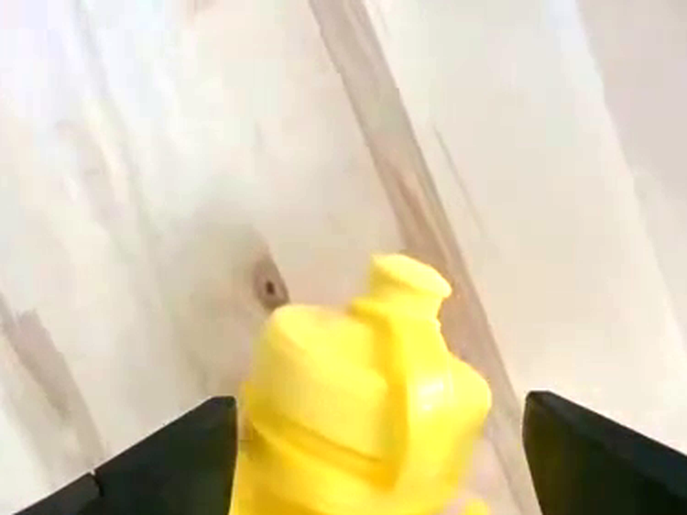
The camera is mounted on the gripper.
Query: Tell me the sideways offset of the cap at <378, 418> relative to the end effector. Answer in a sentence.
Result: To be in line with the cap at <378, 418>, the fingertips should slide 4 mm to the left.
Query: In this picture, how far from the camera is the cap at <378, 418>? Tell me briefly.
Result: The cap at <378, 418> is at a depth of 101 mm.
